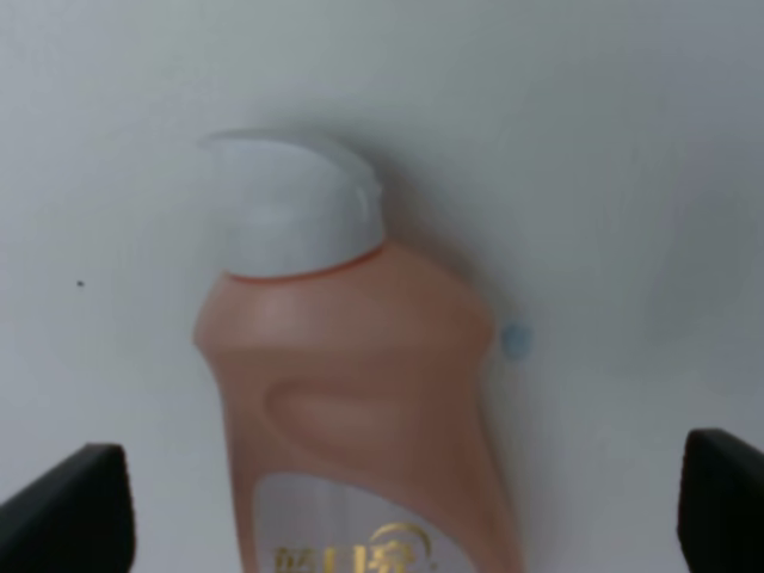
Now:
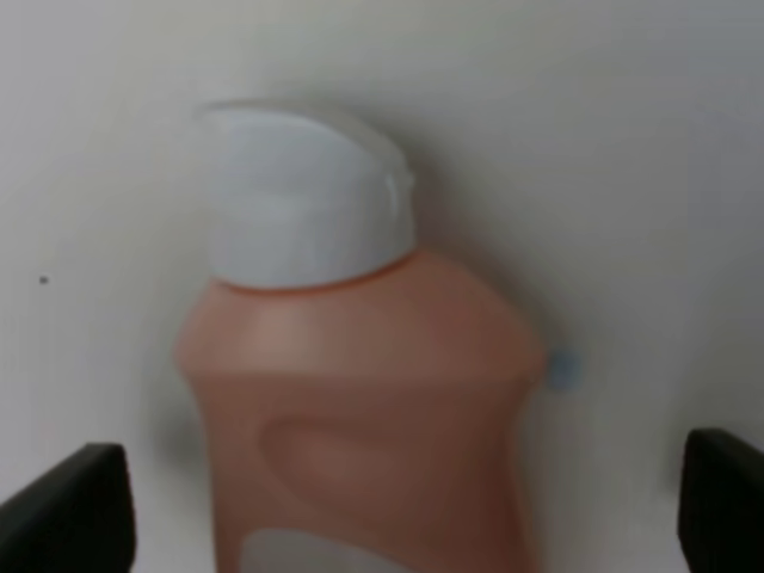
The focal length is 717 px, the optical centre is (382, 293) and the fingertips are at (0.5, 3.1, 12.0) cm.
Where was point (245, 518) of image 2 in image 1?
[258, 465]
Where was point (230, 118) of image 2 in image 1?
[229, 142]
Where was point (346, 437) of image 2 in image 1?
[336, 394]
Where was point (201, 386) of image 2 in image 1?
[216, 360]
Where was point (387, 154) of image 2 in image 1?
[358, 170]
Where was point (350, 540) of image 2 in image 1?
[343, 480]
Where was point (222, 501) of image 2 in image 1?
[238, 453]
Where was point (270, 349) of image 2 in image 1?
[271, 323]
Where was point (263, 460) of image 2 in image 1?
[269, 415]
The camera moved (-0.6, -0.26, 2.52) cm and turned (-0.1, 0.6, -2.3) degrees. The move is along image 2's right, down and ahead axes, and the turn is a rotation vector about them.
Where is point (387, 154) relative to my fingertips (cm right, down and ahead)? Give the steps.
Match in image 1: (358, 170)
Lens distortion: small
With the camera's turn undone = (358, 170) rotated by (0.1, -0.6, 2.3) degrees = (355, 168)
Parallax in x = 355 - 387 = -32 px
Pixels from centre = 355 - 382 = -27 px
Depth = (focal length * move right - pixels from centre * move ahead) / parallax = (717 * (-0.6) - (-27) * 2.52) / (-32) = (-430.2 - (-68.04)) / (-32) = -362.16 / (-32) = 11.3 cm
Right of the camera = (x - centre x) * depth / focal length = (387 - 382) * 11.3 / 717 = 0.1 cm
Down from the camera = (y - centre y) * depth / focal length = (154 - 293) * 11.3 / 717 = -2.2 cm
From the fingertips = (right, down, depth) - fingertips = (0.1, -2.2, 11.3) - (0.5, 3.1, 12.0) = (-0.4, -5.3, -0.7) cm
Between the fingers? no
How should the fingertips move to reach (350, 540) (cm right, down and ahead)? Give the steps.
Match in image 1: (343, 480)
Lens distortion: small
With the camera's turn undone = (343, 480) rotated by (0.1, -0.6, 2.3) degrees = (328, 477)
Parallax in y = 477 - 540 = -63 px
Pixels from centre = 477 - 293 = 184 px
Depth = (focal length * move down - pixels from centre * move ahead) / parallax = (717 * (-0.26) - 184 * 2.52) / (-63) = (-186.42 - 463.68) / (-63) = -650.1 / (-63) = 10.3 cm
Right of the camera = (x - centre x) * depth / focal length = (350 - 382) * 10.3 / 717 = -0.5 cm
Down from the camera = (y - centre y) * depth / focal length = (540 - 293) * 10.3 / 717 = 3.5 cm
From the fingertips = (right, down, depth) - fingertips = (-0.5, 3.5, 10.3) - (0.5, 3.1, 12.0) = (-1.0, 0.4, -1.7) cm
Between the fingers? yes
